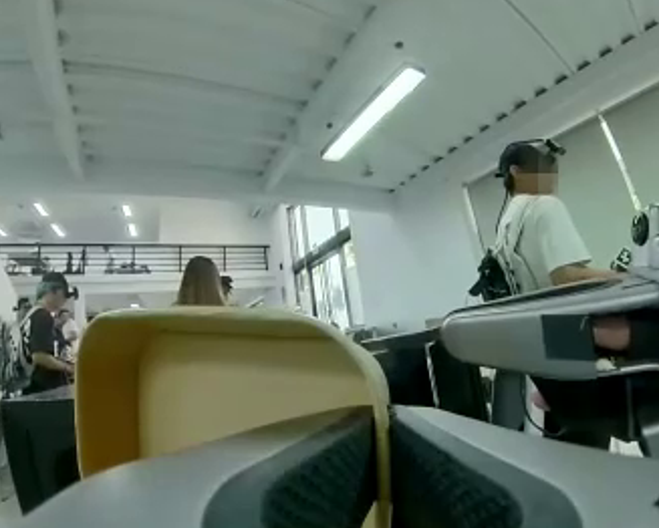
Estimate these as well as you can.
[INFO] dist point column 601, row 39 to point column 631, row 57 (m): 0.34
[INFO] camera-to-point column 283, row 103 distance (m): 2.55
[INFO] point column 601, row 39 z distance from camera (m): 1.77
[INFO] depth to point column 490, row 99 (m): 2.73
